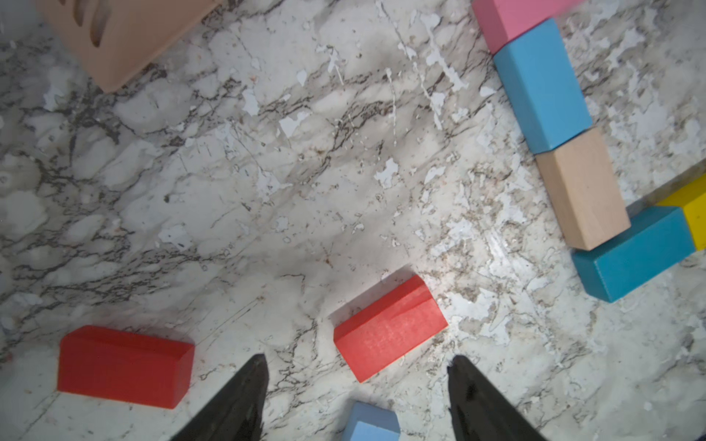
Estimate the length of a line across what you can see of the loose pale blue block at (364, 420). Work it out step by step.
True size ≈ 3.2 cm
Edge pixels: (347, 420), (398, 420)
Size in pixels = 398 - 347 = 51 px
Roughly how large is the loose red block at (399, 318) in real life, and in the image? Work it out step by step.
True size ≈ 6.0 cm
Edge pixels: (342, 356), (433, 297)
Size in pixels = √((433 - 342)² + (356 - 297)²) = 108 px
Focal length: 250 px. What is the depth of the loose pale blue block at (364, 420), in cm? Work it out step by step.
Depth = focal length × true size / size in pixels = 250 × 3.2 / 51 = 15.7 cm
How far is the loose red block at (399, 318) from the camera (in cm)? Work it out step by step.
Depth = focal length × true size / size in pixels = 250 × 6.0 / 108 = 13.9 cm
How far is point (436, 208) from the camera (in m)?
0.151
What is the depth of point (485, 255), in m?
0.156
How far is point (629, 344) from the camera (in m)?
0.170
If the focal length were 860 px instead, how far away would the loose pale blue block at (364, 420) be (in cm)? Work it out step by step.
Depth = focal length × true size / size in pixels = 860 × 3.2 / 51 = 54.0 cm
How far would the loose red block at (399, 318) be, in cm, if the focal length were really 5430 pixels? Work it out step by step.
Depth = focal length × true size / size in pixels = 5430 × 6.0 / 108 = 301.7 cm
